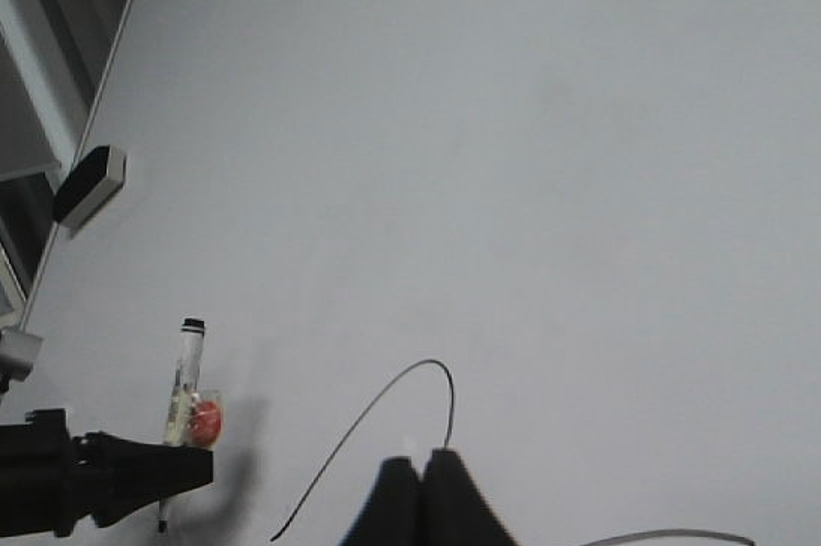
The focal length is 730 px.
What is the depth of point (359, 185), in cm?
51.8
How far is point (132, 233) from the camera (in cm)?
72.0
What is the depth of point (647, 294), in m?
0.353
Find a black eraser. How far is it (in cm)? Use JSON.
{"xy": [86, 185], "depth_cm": 73.5}
